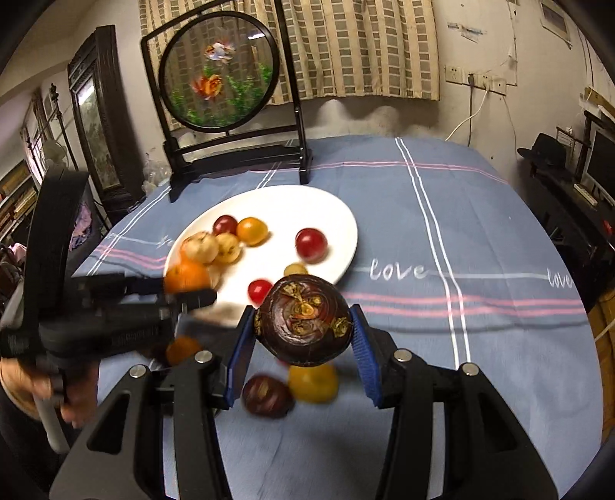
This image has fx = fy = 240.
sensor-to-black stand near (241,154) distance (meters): 0.509
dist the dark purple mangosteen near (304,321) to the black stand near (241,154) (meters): 0.506
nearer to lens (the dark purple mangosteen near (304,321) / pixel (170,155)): dark purple mangosteen near (304,321)
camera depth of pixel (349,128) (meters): 1.001
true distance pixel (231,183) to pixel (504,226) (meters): 0.536
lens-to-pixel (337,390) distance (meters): 0.158
